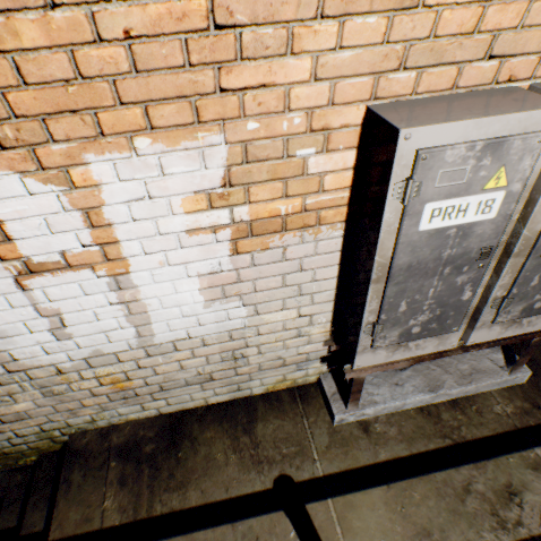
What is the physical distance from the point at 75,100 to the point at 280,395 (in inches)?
85.0

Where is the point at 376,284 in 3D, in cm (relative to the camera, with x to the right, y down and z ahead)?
(44, 5, 157)

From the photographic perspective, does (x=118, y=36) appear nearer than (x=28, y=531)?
Yes

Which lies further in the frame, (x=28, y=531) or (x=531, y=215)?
(x=28, y=531)

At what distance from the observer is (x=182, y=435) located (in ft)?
7.81

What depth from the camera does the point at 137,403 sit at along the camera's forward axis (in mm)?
2328

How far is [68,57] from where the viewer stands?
920 mm

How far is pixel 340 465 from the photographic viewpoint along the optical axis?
7.39 feet

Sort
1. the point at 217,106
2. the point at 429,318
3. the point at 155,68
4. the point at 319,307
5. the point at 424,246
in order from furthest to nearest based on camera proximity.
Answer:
1. the point at 319,307
2. the point at 429,318
3. the point at 424,246
4. the point at 217,106
5. the point at 155,68

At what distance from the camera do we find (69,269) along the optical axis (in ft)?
4.92

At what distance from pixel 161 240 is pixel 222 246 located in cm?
27

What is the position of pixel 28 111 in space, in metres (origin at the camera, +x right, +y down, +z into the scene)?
(-0.73, -0.48, 1.01)

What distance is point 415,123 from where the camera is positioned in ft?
3.70

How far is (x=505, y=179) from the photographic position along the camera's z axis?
1.32 m

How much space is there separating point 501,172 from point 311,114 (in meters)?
0.69

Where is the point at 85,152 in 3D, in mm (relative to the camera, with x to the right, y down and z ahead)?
(-623, -399, 1148)

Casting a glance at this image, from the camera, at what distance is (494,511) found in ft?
6.89

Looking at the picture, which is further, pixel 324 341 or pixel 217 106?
pixel 324 341

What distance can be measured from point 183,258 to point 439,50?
1.24 m

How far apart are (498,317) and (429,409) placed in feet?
2.83

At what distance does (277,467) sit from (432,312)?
1285 millimetres

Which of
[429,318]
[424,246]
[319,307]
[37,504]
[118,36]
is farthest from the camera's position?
[37,504]

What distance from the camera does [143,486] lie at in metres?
2.18
